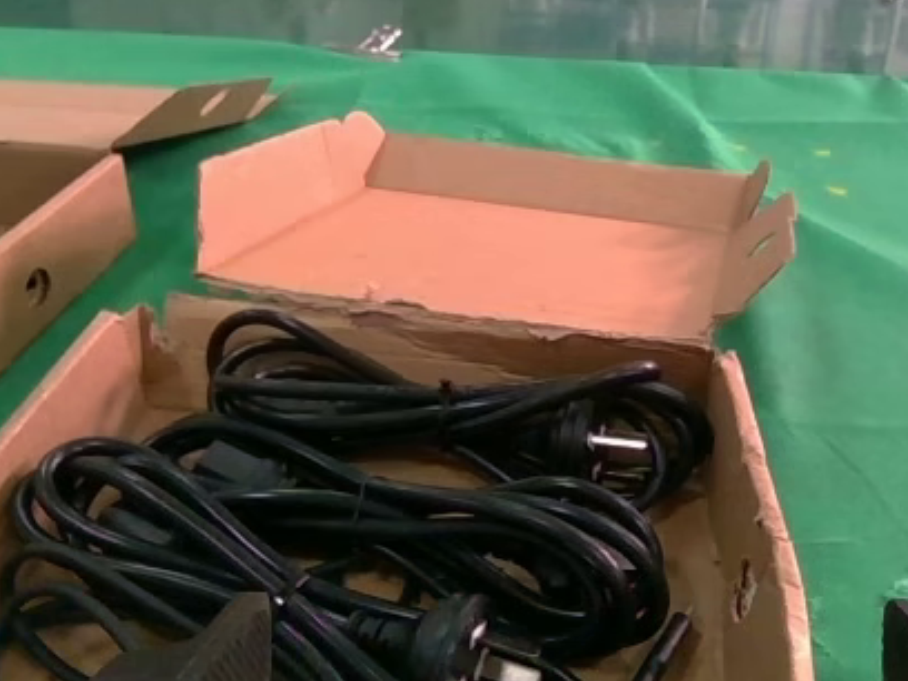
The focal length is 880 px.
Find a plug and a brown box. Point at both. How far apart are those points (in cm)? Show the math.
Plug: pixel (439, 653), depth ≈ 23.3 cm
Brown box: pixel (3, 168), depth ≈ 47.2 cm
Difference in the image plane ≈ 31.1 cm
Depth difference = 47.2 − 23.3 = 23.9 cm
Straight-line distance = √(difference in the image plane² + depth difference²) = √(31.1² + 23.9²) = 39.2 cm
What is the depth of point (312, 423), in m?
0.320
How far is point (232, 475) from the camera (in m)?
0.303
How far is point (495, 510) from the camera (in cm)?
26.7
